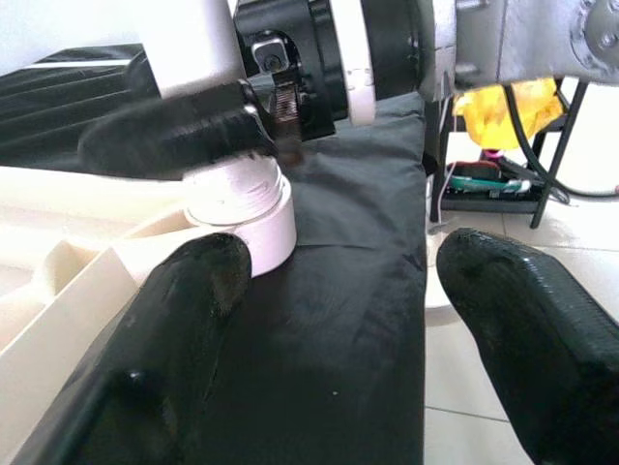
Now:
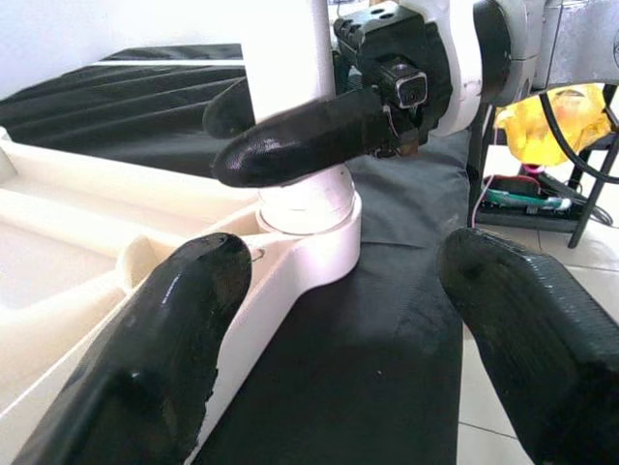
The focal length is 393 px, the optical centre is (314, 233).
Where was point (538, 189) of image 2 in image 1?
[498, 173]
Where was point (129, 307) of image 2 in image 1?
on the gripper
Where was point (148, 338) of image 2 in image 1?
on the gripper
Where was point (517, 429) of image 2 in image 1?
on the gripper
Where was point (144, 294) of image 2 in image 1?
on the gripper
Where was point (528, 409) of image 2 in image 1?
on the gripper
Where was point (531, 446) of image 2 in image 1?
on the gripper
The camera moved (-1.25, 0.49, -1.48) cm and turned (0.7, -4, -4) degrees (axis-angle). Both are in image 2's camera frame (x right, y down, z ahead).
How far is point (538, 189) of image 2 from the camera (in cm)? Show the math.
Match in image 1: (498, 173)
Lens distortion: small
Without the rotation = (498, 173) rotated by (-0.7, 4, 4) degrees = (536, 190)
Parallax in x = 536 - 538 = -2 px, too small to triangulate
Depth ≈ 86.7 cm
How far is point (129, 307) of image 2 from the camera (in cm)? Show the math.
Match in image 1: it moves with the camera, so can't triangulate
Depth ≈ 6.2 cm
